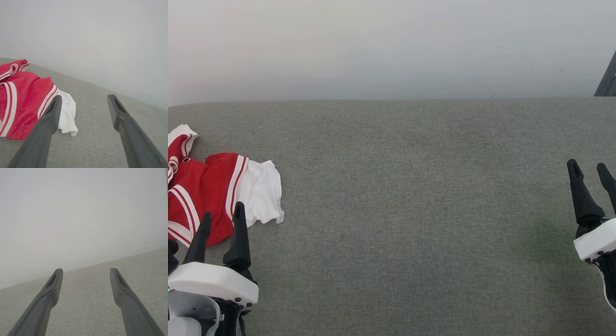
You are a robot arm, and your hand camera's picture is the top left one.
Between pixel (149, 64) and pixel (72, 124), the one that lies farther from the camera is pixel (149, 64).
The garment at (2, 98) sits 8.4 inches from the camera.
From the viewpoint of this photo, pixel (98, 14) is 17.7 inches away.
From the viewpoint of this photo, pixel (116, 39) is 19.6 inches away.
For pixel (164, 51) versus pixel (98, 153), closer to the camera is pixel (98, 153).
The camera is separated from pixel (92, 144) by 9.6 inches.
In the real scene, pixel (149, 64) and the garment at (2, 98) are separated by 23.3 inches, point to point.
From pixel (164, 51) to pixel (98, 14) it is 13.7 inches.
